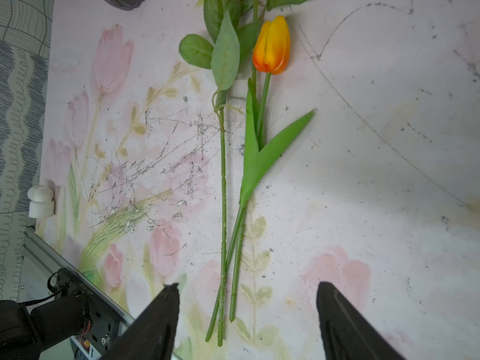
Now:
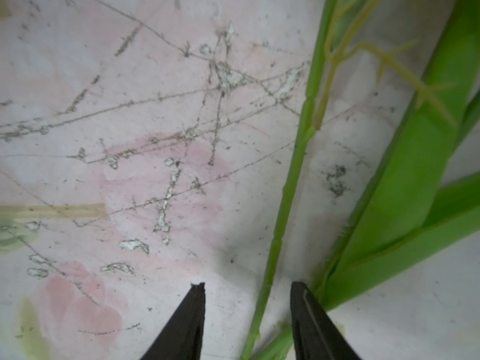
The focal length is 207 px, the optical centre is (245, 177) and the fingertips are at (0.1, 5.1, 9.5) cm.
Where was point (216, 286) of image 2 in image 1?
[211, 212]
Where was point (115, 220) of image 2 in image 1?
[175, 193]
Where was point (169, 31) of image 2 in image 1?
[185, 120]
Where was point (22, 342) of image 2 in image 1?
[143, 269]
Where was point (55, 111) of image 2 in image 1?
[156, 158]
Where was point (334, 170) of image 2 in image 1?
[241, 146]
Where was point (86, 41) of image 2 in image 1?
[164, 132]
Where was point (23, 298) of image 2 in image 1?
[145, 244]
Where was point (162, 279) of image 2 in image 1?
[192, 216]
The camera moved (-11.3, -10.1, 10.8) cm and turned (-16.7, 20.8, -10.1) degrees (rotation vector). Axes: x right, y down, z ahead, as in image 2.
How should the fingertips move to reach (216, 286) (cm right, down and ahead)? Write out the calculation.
Same point in image 1: (211, 212)
Lens distortion: small
Corrected for the turn = (211, 212) rotated by (16.7, -20.8, 10.1) degrees = (124, 137)
Parallax in y = 137 − 286 = -149 px
Pixels from centre = 137 − 177 = -40 px
Depth = (focal length × move down − pixels from centre × move ahead) ÷ parallax = (207 × (-10.1) − (-40) × 10.8) ÷ (-149) = (-2090.7 − (-432)) ÷ (-149) = -1658.7 ÷ (-149) = 11.1 cm
Right of the camera ≈ -1.6 cm
Down from the camera ≈ 5.5 cm
Offset = (right, down, depth) − fingertips = (-1.6, 5.5, 11.1) − (0.1, 5.1, 9.5) = (-1.7, 0.4, 1.6) cm
Would closing now pinch that exact spot? maybe
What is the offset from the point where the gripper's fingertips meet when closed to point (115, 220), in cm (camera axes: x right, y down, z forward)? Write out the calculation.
Same point in image 1: (175, 193)
Lens distortion: small
Corrected for the turn = (175, 193) rotated by (16.7, -20.8, 10.1) degrees = (74, 104)
Parallax in y = 104 − 220 = -116 px
Pixels from centre = 104 − 177 = -73 px
Depth = (focal length × move down − pixels from centre × move ahead) ÷ parallax = (207 × (-10.1) − (-73) × 10.8) ÷ (-116) = (-2090.7 − (-788.4)) ÷ (-116) = -1302.3 ÷ (-116) = 11.2 cm
Right of the camera = (x − centre x) × depth ÷ focal length = (115 − 245) × 11.2 ÷ 207 = -7.0 cm
Down from the camera = (y − centre y) × depth ÷ focal length = (220 − 177) × 11.2 ÷ 207 = 2.3 cm
Offset = (right, down, depth) − fingertips = (-7.0, 2.3, 11.2) − (0.1, 5.1, 9.5) = (-7.1, -2.8, 1.7) cm
Would closing now pinch that exact spot? no
